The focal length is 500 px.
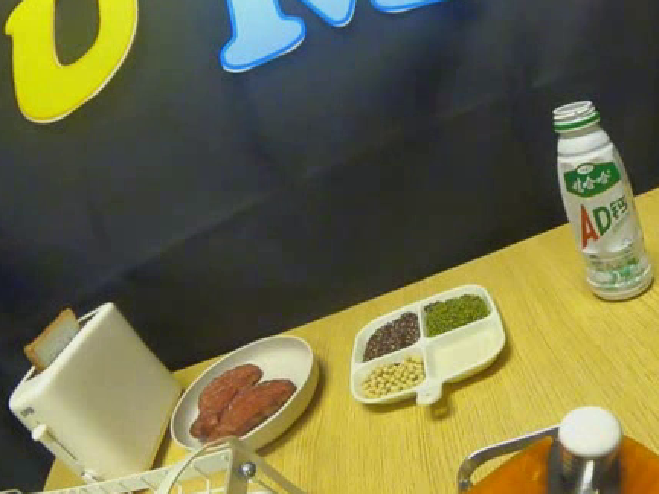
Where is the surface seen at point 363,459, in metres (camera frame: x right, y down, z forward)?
(0.011, 0.193, 0.378)

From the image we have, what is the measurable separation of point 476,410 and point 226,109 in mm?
533

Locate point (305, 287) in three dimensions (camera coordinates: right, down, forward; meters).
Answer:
(-0.036, 0.064, 0.721)

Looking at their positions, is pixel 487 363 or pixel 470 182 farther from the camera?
pixel 470 182

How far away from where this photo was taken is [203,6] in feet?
2.051

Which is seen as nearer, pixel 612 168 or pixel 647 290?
pixel 612 168

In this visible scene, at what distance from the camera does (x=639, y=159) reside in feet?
2.008

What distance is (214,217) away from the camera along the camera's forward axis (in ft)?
2.317

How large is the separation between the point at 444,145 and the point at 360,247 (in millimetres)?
194

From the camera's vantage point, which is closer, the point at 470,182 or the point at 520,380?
the point at 520,380

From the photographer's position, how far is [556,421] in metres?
0.305

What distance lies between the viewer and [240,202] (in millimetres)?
697

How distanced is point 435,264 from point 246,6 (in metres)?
0.498

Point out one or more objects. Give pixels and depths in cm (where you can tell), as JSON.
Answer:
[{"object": "drink bottle", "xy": [600, 206], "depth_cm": 35.8}, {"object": "spoon", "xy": [588, 432]}, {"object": "metal wire handle", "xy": [522, 441]}, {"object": "white toaster", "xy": [95, 394]}]

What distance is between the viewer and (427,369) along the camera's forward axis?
419 millimetres

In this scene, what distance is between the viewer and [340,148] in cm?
66.0

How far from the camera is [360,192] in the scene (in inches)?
26.54

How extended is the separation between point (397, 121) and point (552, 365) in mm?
418
